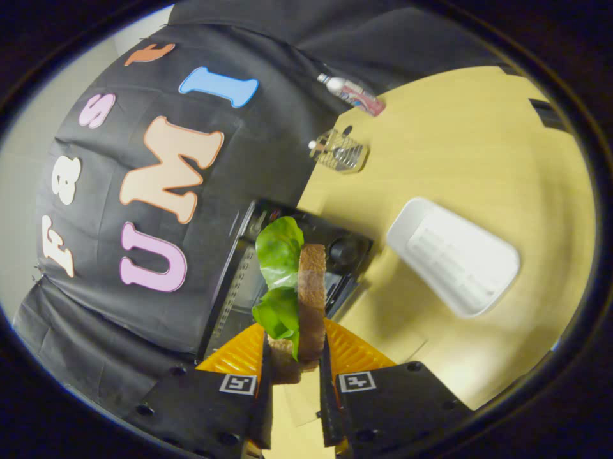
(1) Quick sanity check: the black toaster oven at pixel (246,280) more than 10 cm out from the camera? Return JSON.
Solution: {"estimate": true}
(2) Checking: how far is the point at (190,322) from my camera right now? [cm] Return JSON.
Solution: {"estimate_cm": 72.1}
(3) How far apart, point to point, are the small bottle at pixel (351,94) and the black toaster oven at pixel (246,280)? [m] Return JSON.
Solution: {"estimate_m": 0.481}
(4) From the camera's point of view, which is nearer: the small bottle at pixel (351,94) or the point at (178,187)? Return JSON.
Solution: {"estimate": "small bottle at pixel (351,94)"}
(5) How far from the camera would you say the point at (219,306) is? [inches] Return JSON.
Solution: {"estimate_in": 8.8}
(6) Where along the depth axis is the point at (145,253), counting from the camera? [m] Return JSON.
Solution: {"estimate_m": 0.602}
